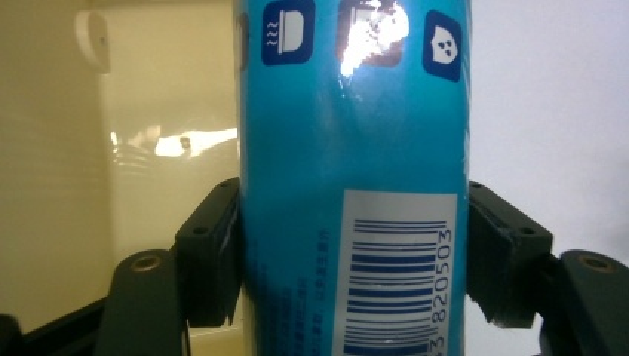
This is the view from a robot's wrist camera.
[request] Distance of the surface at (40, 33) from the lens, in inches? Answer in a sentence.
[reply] The camera is separated from the surface at (40, 33) by 9.3 inches.
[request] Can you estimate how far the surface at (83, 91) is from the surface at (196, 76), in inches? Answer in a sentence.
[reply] distance from the surface at (196, 76) to the surface at (83, 91) is roughly 3.7 inches
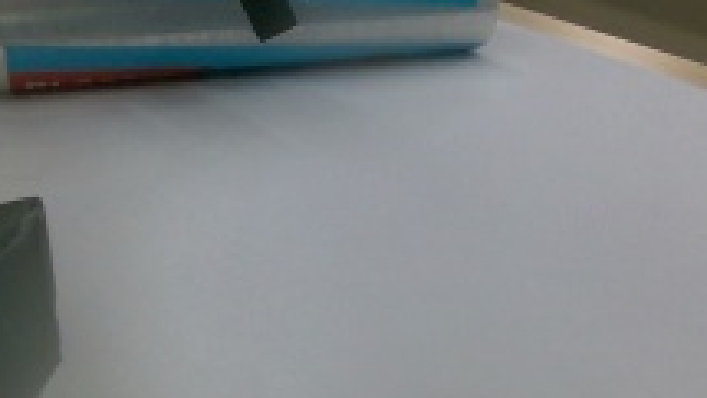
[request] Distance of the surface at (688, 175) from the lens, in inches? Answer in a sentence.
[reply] The camera is separated from the surface at (688, 175) by 13.3 inches.
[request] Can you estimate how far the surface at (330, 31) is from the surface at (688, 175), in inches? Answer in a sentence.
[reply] distance from the surface at (688, 175) to the surface at (330, 31) is roughly 7.9 inches
